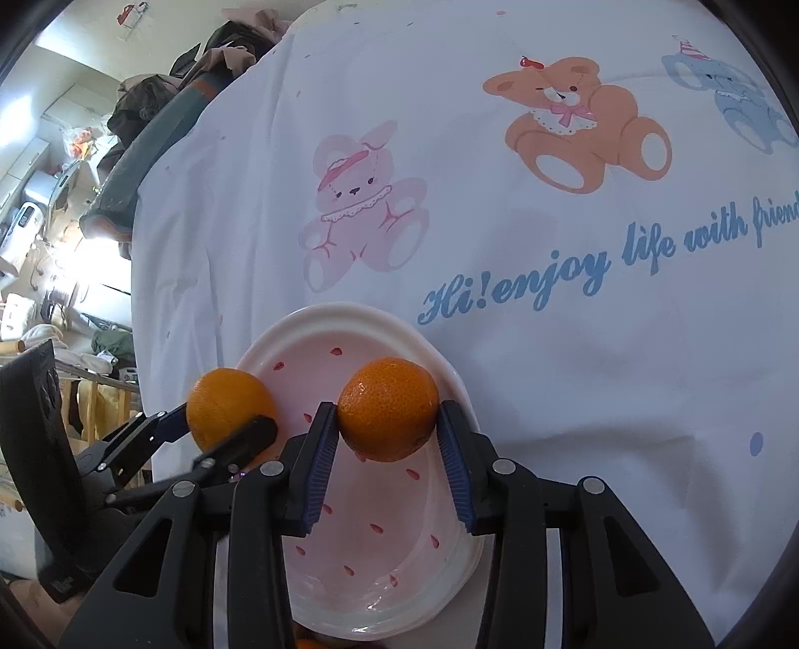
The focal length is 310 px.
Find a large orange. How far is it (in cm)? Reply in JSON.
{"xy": [389, 402], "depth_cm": 11.1}
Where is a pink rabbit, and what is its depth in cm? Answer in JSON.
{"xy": [367, 210], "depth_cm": 20.2}
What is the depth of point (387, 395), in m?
0.112
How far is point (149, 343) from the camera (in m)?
0.337
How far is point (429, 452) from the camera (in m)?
0.140
